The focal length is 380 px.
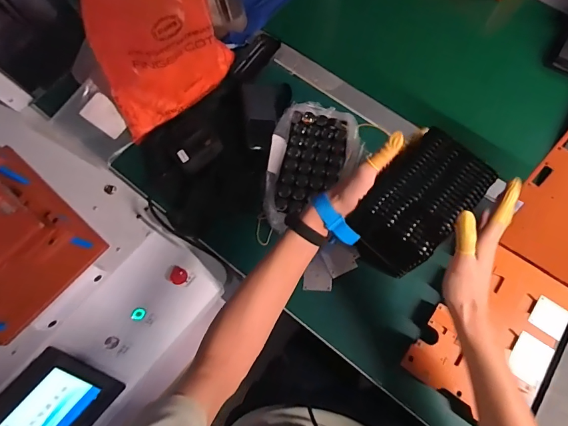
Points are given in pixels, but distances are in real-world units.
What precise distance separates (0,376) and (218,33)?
65.2 cm

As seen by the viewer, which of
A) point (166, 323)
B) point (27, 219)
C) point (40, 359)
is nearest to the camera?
point (27, 219)

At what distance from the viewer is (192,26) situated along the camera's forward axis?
570 mm

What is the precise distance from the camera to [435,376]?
513mm

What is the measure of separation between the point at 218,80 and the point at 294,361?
53.9 centimetres

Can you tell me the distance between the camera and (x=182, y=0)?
53.5cm

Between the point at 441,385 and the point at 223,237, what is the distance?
0.390 metres

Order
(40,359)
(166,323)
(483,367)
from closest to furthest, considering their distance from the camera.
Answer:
(483,367)
(40,359)
(166,323)

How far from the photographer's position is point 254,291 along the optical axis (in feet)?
1.511

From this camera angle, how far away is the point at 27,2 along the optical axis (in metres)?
1.362

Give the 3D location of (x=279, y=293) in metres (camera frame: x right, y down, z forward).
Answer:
(-0.003, 0.098, 0.474)

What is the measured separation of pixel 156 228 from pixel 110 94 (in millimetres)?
237

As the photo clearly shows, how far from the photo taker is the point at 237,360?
448 mm

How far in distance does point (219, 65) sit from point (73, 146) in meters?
0.287

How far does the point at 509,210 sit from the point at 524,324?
0.206 m

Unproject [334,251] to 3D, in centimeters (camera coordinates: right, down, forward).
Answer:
(8.2, 5.9, 59.1)

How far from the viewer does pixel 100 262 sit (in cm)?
65.9

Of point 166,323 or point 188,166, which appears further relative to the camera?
point 166,323

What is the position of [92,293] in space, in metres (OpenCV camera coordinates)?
(-0.296, 0.124, 0.643)

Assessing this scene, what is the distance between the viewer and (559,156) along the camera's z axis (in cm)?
45.2

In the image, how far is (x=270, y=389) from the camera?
2.373 feet

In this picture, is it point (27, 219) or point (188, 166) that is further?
point (188, 166)
